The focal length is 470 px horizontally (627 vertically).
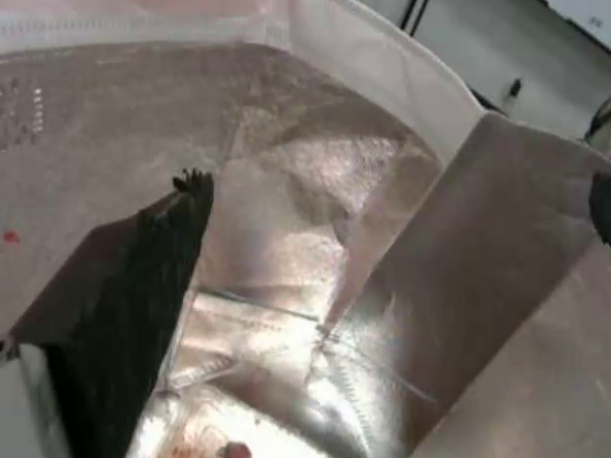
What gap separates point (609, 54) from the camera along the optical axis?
7.344ft

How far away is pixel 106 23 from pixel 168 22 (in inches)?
0.83

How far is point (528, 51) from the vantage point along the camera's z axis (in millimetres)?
2439

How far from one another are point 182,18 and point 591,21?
2.618 m

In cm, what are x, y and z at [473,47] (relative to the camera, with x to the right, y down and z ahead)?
(95.5, -77.1, 251.1)

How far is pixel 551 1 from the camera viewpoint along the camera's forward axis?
7.152 ft

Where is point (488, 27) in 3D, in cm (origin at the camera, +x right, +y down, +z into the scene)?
(101.5, -83.9, 243.9)

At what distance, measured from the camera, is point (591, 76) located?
241.2 cm

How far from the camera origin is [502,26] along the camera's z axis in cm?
241.5

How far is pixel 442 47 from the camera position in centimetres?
256.1

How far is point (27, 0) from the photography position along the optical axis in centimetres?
14.9

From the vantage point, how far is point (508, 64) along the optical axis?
2.501 metres

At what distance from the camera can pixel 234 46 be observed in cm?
19.7

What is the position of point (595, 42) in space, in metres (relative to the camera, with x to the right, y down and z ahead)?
(1.519, -0.735, 2.228)
